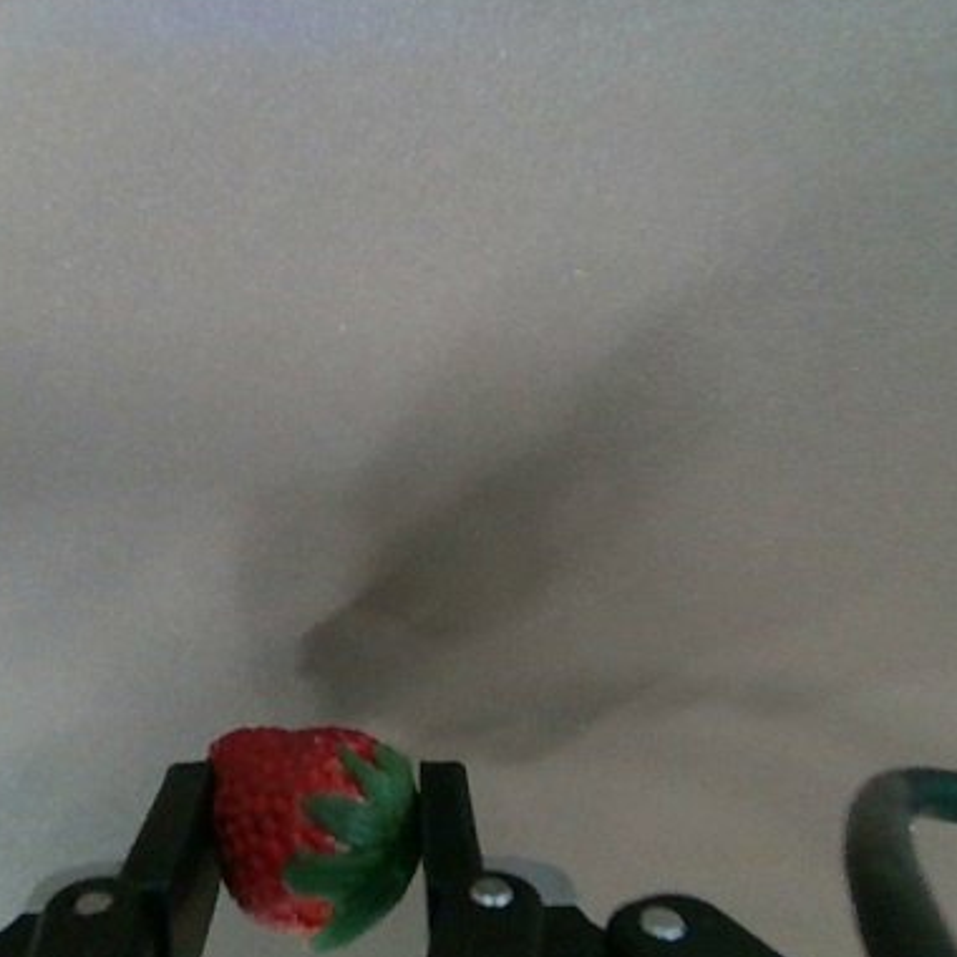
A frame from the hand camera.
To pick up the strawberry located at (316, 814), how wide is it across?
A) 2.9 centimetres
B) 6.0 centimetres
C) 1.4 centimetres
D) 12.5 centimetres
A) 2.9 centimetres
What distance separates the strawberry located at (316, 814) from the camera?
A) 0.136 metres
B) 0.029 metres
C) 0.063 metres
A) 0.136 metres
